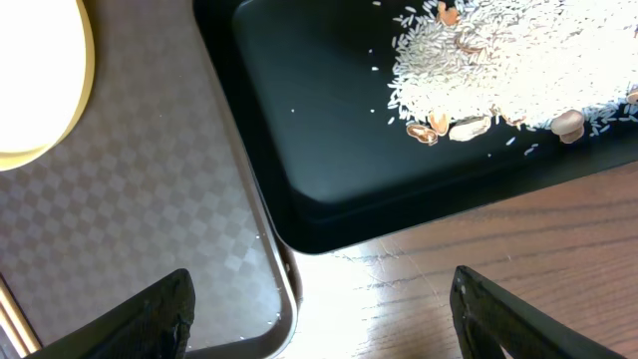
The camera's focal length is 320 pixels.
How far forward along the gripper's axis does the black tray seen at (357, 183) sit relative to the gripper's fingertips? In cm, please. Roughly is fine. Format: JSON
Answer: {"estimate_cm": 14}
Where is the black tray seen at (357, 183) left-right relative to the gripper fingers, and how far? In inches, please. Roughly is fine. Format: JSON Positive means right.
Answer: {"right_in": 1}
